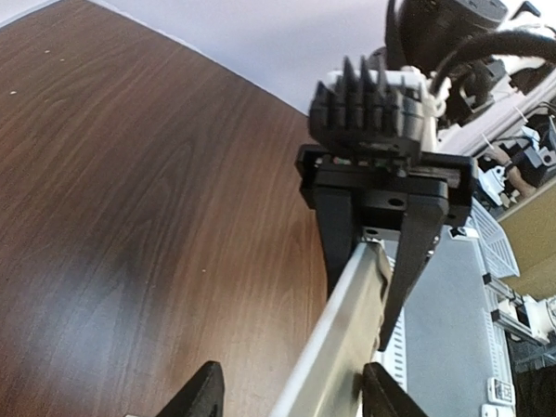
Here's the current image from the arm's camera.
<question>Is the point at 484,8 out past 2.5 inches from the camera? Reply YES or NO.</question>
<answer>YES</answer>
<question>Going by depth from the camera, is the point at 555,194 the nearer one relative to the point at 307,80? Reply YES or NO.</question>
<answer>NO</answer>
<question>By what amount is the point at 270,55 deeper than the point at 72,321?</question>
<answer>about 15 inches</answer>
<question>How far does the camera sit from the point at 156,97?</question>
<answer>about 17 inches</answer>
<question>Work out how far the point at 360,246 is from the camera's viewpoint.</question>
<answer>about 6 inches</answer>
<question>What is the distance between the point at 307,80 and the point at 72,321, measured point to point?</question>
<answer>about 24 inches</answer>
